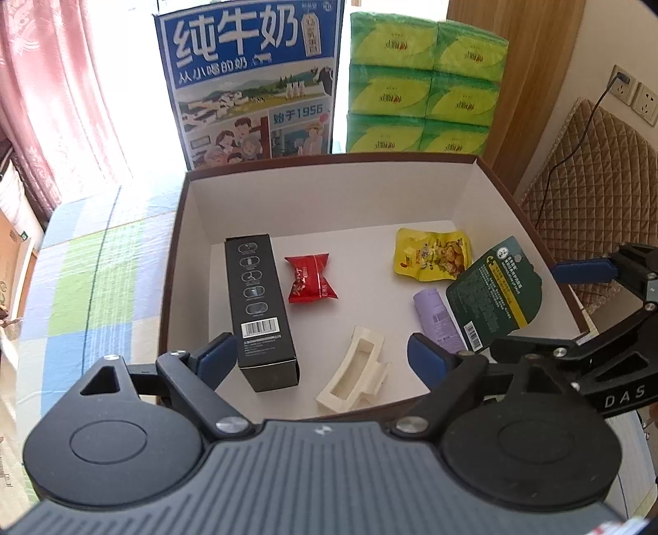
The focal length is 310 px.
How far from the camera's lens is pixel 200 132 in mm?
325

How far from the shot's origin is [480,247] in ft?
1.174

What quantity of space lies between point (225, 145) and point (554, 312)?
418mm

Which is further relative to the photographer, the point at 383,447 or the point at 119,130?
the point at 119,130

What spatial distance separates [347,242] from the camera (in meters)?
0.387

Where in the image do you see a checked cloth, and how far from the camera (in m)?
(95, 264), 0.348 m

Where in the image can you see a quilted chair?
(596, 185)

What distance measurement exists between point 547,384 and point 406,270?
0.916ft

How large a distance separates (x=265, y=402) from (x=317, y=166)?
0.797 feet

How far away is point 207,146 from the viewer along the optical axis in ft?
1.131

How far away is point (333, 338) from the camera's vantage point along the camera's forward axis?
31.0 centimetres

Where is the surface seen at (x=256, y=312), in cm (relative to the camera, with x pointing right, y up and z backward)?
(-5.3, -3.9, -23.6)

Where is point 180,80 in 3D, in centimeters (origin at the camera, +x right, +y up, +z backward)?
(-15.4, 19.6, -26.1)

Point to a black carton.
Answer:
[259, 305]

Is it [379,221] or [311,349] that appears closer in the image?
[311,349]

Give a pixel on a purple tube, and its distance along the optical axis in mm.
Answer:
[436,317], 300 mm

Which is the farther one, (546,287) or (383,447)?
(546,287)

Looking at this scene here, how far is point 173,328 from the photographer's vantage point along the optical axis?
20.3 centimetres

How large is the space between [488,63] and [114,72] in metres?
1.267

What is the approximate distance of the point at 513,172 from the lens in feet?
2.660

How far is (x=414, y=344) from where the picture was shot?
0.134 metres

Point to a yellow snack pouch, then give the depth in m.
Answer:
(432, 255), 0.360 m

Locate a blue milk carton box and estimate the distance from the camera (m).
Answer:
(251, 82), 0.311 m
